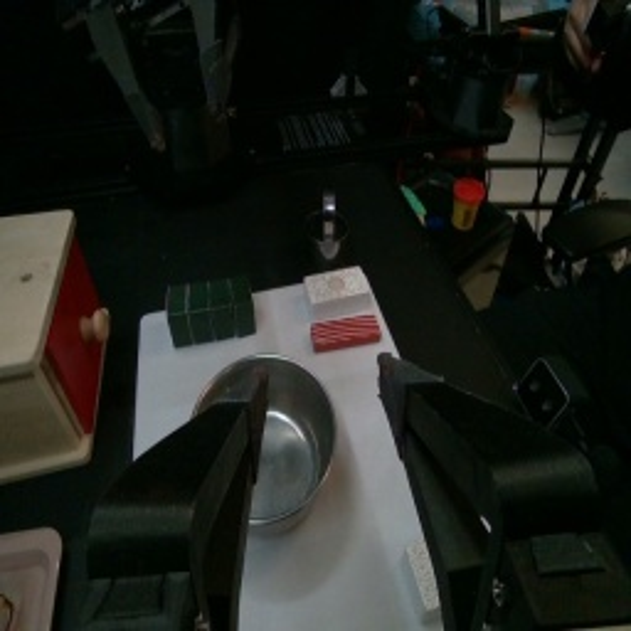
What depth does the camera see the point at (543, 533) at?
roughly 0.072 m
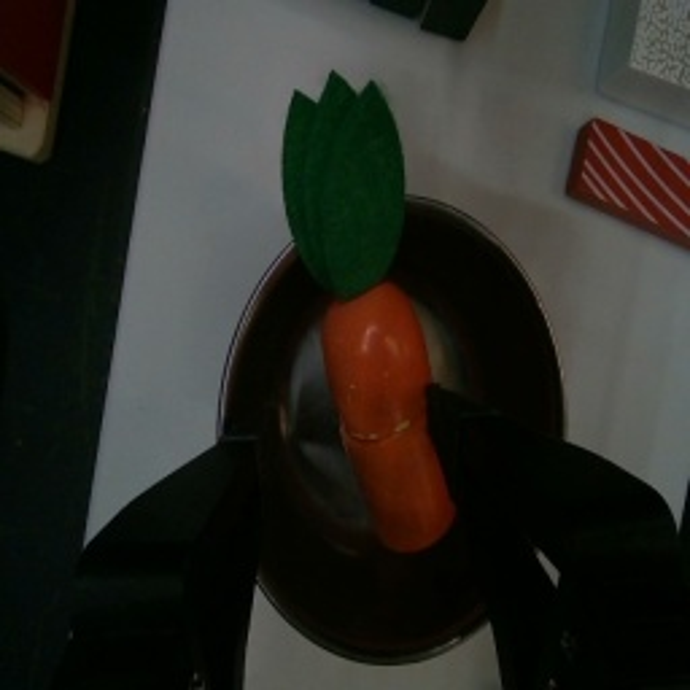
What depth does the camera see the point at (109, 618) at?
roughly 0.068 m
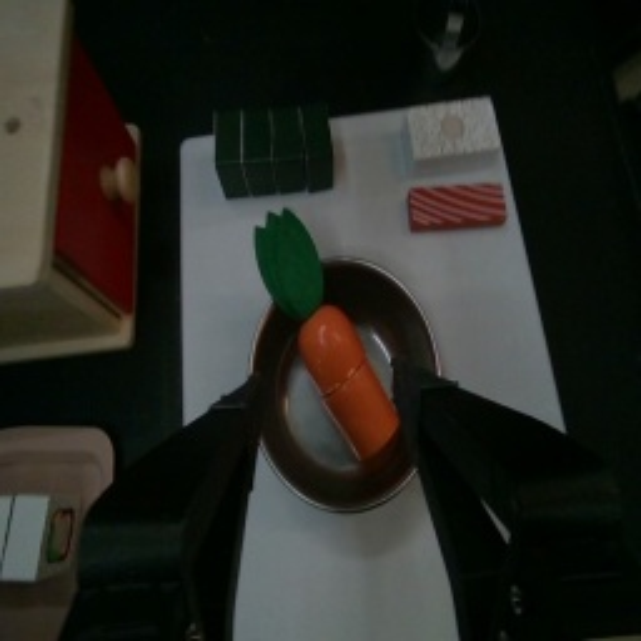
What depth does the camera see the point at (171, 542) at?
roughly 0.069 m
